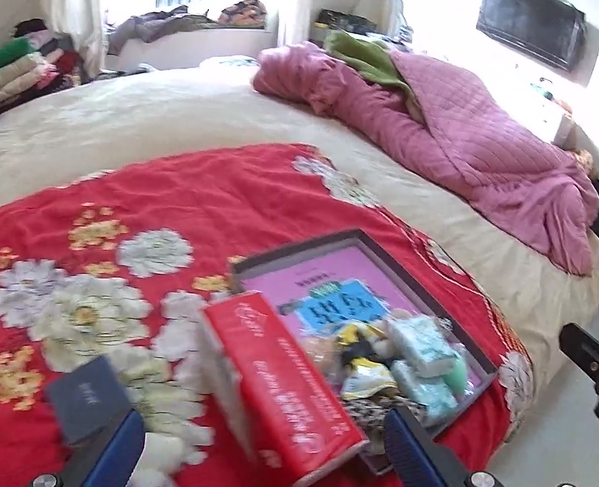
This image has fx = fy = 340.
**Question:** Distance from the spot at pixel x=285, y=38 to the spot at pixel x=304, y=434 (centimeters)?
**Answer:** Approx. 315.2cm

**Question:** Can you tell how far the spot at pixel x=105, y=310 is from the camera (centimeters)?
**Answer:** Approx. 37.6cm

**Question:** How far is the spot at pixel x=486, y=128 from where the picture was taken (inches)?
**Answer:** Approx. 33.4in

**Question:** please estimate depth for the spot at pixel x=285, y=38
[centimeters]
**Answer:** Approx. 265.9cm

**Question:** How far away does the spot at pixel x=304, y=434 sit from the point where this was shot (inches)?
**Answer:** Approx. 8.8in

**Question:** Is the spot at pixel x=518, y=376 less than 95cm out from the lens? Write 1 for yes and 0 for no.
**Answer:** 1

